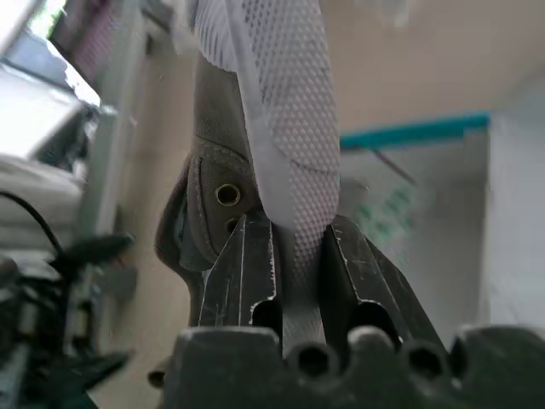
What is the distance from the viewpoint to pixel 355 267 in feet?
0.22

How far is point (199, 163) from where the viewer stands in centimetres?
11.1

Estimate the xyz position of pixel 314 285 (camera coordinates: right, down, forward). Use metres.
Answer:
(0.011, 0.020, 0.080)

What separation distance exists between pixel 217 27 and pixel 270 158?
0.098 feet

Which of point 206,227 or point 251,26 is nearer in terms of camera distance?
point 251,26

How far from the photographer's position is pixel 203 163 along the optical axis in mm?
110

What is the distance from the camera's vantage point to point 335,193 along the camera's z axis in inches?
2.94

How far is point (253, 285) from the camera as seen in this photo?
6.3cm

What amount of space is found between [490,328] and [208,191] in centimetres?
8.3

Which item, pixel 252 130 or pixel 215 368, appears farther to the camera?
pixel 252 130

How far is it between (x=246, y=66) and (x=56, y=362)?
0.821 feet

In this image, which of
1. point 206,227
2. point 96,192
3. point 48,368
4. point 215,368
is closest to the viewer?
point 215,368

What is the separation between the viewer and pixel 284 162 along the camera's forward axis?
0.226 feet

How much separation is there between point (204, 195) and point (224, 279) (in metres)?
0.05

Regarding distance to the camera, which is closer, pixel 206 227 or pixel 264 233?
pixel 264 233

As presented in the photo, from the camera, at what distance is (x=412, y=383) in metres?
0.05

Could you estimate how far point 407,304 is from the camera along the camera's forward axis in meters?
0.06

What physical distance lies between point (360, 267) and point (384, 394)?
0.03m

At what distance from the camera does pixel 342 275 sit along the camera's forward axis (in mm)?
66

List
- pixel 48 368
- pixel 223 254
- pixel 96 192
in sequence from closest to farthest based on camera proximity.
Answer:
pixel 223 254
pixel 48 368
pixel 96 192

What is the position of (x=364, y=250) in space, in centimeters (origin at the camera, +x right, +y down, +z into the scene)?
(2.0, 1.0, 7.0)

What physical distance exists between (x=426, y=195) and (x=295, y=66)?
8.36 inches

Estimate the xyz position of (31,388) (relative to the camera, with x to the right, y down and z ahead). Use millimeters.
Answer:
(-152, 118, 214)
